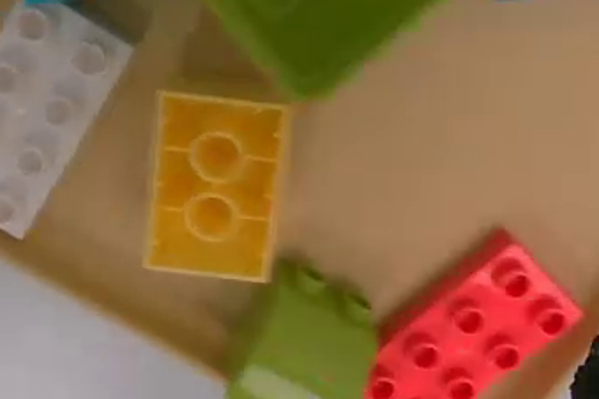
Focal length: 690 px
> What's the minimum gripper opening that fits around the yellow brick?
3.3 cm
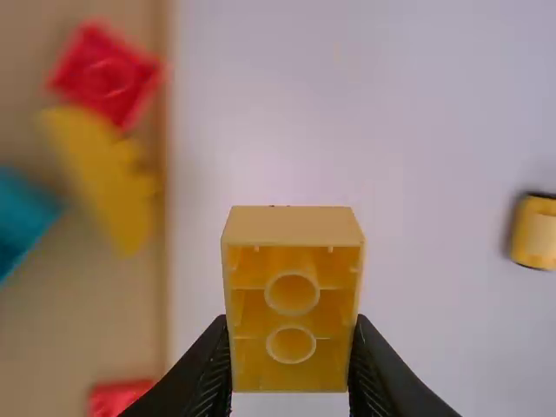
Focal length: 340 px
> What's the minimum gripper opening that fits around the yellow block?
3.2 cm
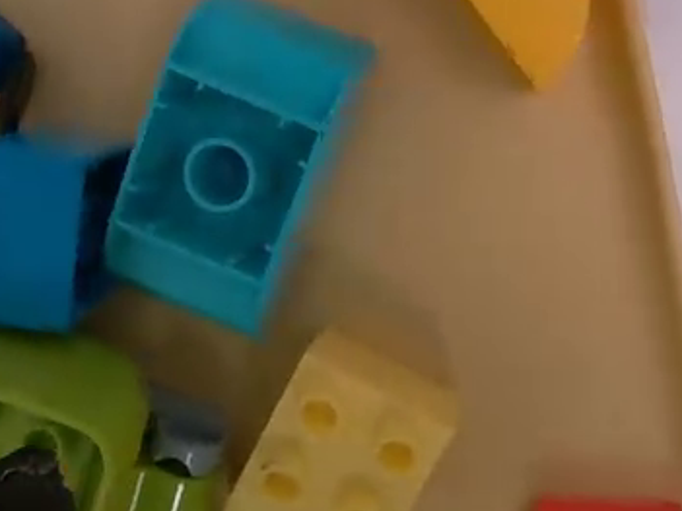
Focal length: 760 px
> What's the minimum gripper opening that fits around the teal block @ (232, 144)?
3.3 cm
